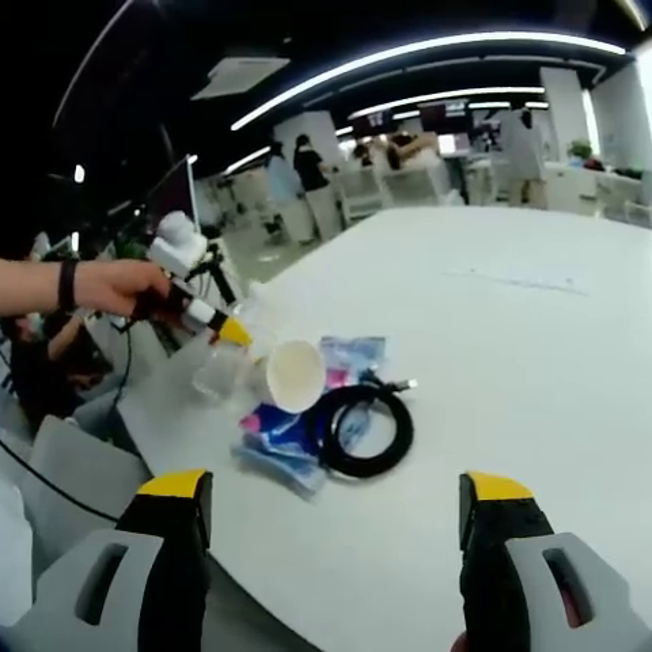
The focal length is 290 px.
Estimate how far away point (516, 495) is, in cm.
7.2
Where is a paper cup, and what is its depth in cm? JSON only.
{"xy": [290, 376], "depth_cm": 27.6}
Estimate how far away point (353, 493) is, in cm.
23.4
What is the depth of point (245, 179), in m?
4.226
